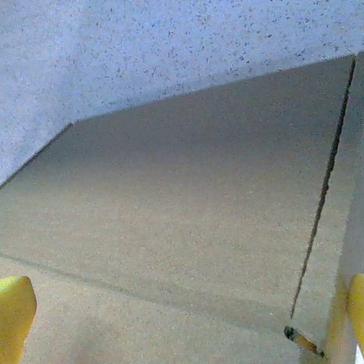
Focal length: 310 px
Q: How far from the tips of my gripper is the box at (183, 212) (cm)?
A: 5.5 cm
